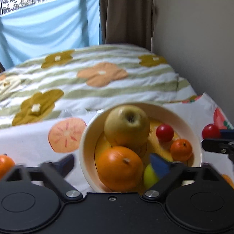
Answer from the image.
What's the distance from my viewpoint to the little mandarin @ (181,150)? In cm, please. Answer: 18.7 cm
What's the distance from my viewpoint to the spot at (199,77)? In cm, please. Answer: 76.2 cm
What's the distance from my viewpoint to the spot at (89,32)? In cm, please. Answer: 120.5 cm
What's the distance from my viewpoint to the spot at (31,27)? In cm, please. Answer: 92.7 cm
